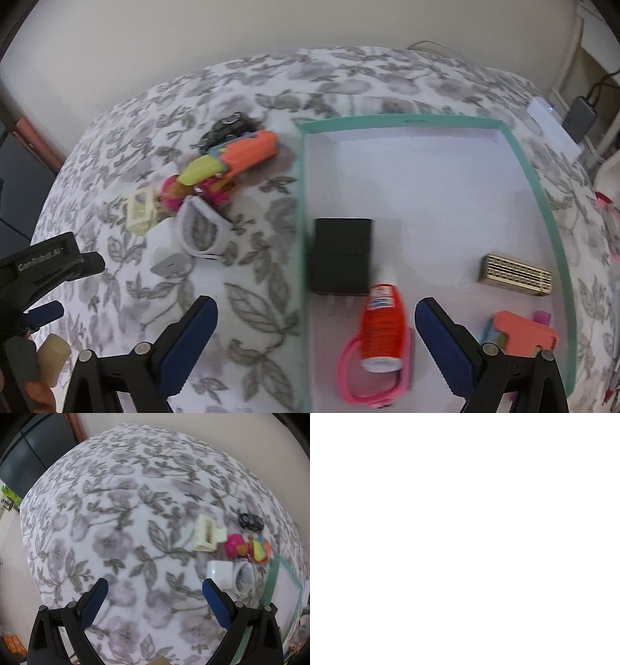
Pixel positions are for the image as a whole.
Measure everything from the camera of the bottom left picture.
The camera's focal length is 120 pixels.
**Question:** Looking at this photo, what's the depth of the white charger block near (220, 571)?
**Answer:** Maybe 15.0 cm.

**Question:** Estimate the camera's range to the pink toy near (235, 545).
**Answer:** The depth is 15.3 cm.

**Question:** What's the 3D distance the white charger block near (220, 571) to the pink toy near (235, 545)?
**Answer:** About 4.8 cm, straight-line.

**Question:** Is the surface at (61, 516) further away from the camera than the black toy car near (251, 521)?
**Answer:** yep

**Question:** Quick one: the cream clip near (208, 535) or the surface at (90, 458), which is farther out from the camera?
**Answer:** The surface at (90, 458) is further away.

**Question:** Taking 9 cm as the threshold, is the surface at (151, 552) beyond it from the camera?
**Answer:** yep

